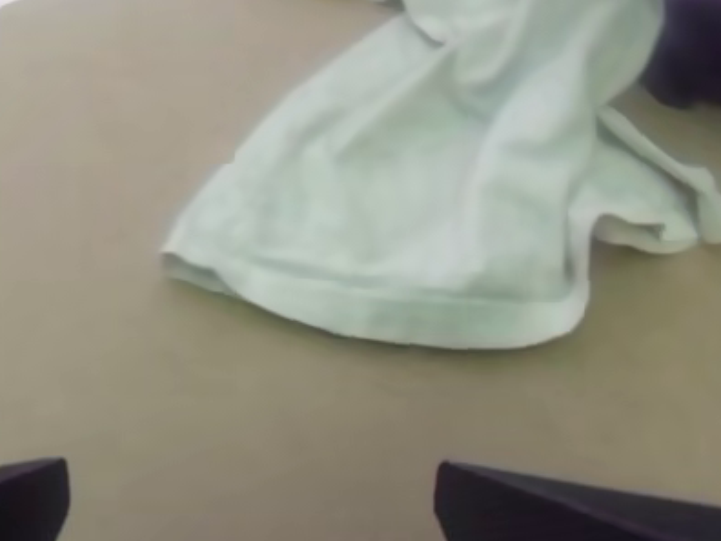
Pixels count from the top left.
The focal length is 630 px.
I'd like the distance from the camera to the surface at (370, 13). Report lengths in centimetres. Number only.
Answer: 44.7
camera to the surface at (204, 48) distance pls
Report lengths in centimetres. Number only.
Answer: 38.0
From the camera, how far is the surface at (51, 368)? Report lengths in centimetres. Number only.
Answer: 22.8
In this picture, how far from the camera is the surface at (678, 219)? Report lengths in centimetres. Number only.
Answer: 37.3
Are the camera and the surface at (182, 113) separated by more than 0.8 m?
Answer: No
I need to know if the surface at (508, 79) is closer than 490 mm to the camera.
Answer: Yes
